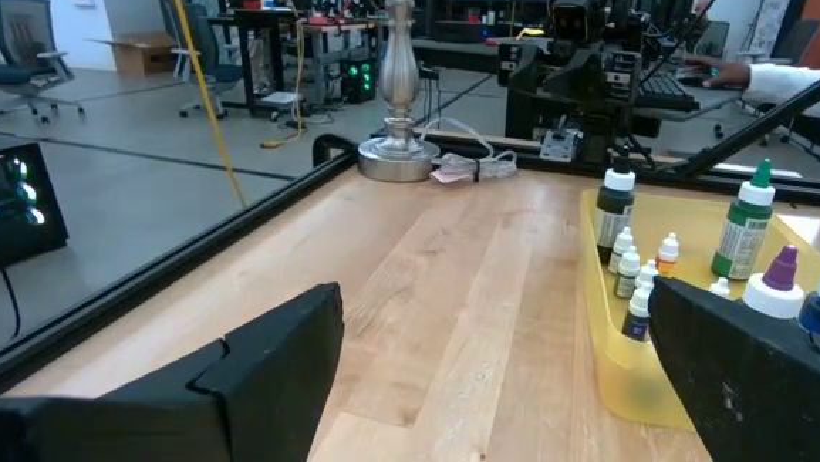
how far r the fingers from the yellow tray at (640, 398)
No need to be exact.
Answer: My estimate: 9 in.
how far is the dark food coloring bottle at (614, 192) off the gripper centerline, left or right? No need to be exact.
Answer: It comes to 6 in to the right.
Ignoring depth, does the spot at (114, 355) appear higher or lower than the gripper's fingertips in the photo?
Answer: In the photo, the spot at (114, 355) appears lower than the gripper's fingertips.
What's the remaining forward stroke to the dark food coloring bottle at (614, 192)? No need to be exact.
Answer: I'd say 13 in.
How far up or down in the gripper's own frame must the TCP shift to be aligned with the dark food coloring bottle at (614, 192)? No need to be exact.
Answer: Go 3 in down.
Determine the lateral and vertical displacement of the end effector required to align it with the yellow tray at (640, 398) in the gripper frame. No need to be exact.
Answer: The gripper should go 4 in to the right and 6 in down.
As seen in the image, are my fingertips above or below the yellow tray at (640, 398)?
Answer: The fingertips appear above the yellow tray at (640, 398) in the image.
